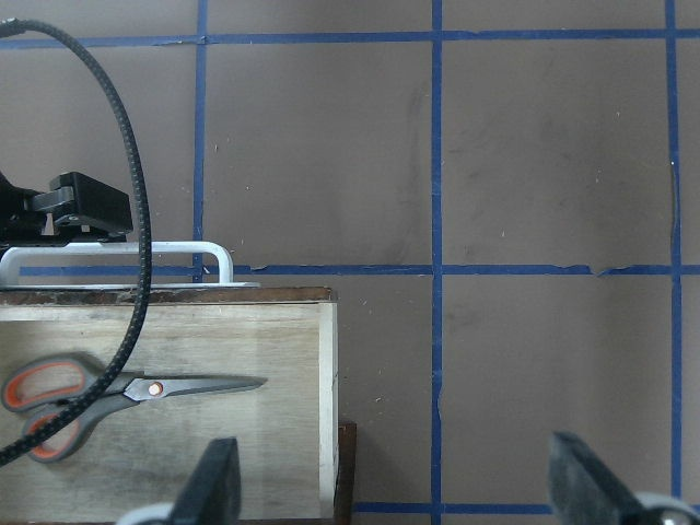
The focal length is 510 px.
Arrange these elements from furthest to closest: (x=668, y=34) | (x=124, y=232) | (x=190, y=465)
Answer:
(x=668, y=34)
(x=190, y=465)
(x=124, y=232)

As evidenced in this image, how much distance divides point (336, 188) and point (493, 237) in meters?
0.164

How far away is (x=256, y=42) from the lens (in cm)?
51.2

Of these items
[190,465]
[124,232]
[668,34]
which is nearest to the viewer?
[124,232]

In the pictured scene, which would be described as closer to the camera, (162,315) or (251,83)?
(162,315)

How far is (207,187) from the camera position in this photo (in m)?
0.512

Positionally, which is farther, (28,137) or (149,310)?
(28,137)

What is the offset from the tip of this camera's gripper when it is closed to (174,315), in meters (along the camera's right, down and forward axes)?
(-0.133, -0.023, 0.186)

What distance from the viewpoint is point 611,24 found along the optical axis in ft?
1.648

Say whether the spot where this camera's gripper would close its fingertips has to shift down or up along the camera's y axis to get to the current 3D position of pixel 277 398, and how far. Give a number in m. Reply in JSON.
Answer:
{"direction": "down", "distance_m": 0.044}

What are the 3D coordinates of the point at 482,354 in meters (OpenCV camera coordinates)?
(0.130, 0.090, 0.503)

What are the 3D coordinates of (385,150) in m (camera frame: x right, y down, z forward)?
(0.034, -0.114, 0.508)

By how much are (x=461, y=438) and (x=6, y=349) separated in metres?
0.406

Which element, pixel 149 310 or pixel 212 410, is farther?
pixel 212 410

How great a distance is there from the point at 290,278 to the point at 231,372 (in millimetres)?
144

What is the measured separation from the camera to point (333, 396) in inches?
13.28

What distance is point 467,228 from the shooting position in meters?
0.505

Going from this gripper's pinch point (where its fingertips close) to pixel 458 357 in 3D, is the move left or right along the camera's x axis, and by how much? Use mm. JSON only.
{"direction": "right", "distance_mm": 94}

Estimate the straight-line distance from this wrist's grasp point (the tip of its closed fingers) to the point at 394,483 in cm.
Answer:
38.1

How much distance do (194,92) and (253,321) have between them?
0.866 ft

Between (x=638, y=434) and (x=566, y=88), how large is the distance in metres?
0.350

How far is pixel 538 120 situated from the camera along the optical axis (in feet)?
1.653

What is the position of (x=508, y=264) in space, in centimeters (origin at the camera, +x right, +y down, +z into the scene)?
(15.5, 0.0, 50.4)

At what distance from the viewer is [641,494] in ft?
1.633

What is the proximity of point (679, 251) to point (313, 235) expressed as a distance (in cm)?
36.3

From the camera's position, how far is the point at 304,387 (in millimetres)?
383

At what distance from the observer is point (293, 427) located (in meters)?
0.381
